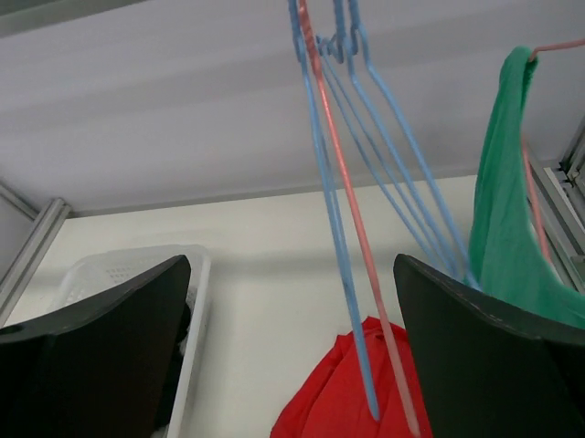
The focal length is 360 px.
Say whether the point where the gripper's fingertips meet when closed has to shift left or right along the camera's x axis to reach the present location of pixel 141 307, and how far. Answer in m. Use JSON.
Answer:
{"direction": "left", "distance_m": 0.044}

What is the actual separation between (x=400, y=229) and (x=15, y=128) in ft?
2.513

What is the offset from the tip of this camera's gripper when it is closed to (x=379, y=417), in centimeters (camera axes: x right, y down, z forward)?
(9.7, 19.7, 24.2)

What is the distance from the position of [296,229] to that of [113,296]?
59.1 cm

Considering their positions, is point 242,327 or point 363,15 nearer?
point 363,15

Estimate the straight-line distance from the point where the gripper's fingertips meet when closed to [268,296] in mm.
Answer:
475

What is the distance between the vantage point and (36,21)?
0.216 m

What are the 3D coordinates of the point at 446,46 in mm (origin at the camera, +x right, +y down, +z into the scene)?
(226, -262, 523)

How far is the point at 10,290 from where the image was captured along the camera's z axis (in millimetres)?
724

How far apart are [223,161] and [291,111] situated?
0.185 m

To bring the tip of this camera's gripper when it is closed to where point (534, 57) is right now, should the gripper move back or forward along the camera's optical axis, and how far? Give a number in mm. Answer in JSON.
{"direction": "forward", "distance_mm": 175}

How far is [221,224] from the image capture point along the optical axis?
2.427ft

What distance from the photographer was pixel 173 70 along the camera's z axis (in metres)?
0.579

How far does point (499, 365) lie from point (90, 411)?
91 millimetres

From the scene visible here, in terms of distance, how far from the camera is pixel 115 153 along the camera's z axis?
729mm

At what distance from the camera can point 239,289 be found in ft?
2.070

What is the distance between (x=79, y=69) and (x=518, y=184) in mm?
655

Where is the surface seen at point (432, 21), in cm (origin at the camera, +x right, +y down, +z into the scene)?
(19.6, -28.5, 49.7)

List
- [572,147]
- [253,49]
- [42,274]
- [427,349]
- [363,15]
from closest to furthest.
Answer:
[427,349] → [363,15] → [253,49] → [572,147] → [42,274]

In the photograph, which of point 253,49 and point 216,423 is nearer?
point 216,423

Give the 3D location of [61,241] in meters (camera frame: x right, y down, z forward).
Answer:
(-0.539, 0.041, 0.821)

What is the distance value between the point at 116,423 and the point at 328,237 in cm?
57.8

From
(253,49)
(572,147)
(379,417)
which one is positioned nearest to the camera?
(379,417)

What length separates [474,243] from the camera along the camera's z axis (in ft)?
1.490

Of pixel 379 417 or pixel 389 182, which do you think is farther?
pixel 389 182

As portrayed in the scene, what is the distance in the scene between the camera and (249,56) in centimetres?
55.2

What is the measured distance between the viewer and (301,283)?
0.611 metres
